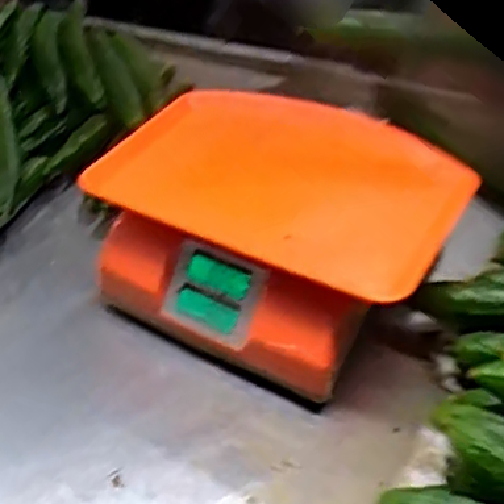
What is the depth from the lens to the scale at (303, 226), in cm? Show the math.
Edge pixels: (117, 145), (410, 295)
True span across the line of sight ≈ 29.6 cm
Span in the image = √((410 − 117)² + (295 − 145)²) = 329 px
Focal length ≈ 760 px
Distance from the camera = focal length × true span ÷ span in the image = 760 × 29.6 ÷ 329 = 68.4 cm
